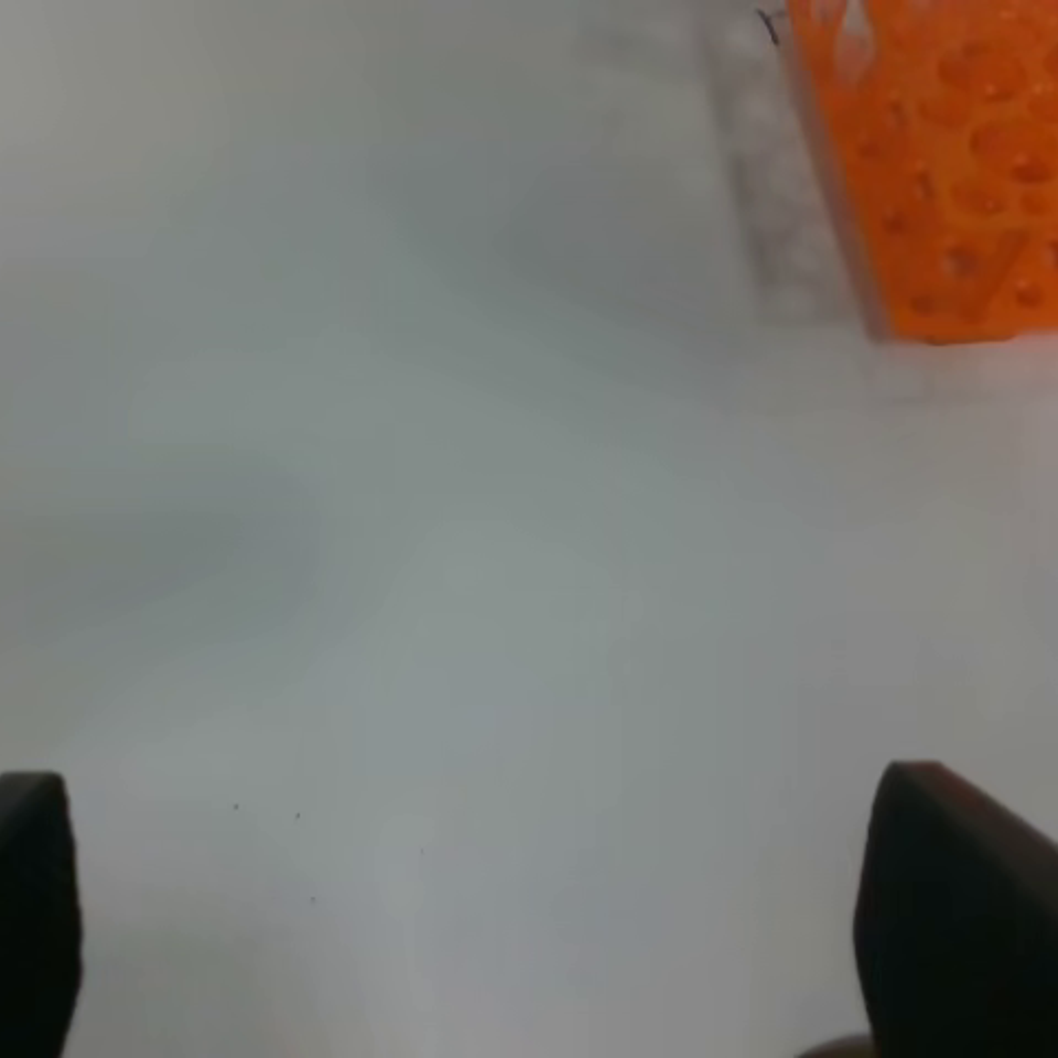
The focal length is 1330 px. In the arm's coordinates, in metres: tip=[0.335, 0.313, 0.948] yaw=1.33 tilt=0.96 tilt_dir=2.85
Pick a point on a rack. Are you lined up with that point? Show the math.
Rack: at (988, 157)
Where the gripper would land, going straight down: below the image
Gap right in the image ~ 0.180 m
Gap up in the image ~ 0.279 m
Image right, in the arm's axes = (cos(yaw), sin(yaw)) = (cos(1.33), sin(1.33)) = (0.238, 0.971)
Image up, in the arm's axes = (-sin(yaw), cos(yaw)) = (-0.971, 0.238)
Move = gap right * image right + gap up * image up = 0.180 * (0.238, 0.971) + 0.279 * (-0.971, 0.238) = (-0.228, 0.241) m
Target = tip + move = (0.335, 0.313) + (-0.228, 0.241) = (0.107, 0.554) m
Distance to move = sqrt((-0.228)**2 + 0.241**2) = 0.332 m
Lined up (within 0.02 m)? 0.332 >= 0.02, so no
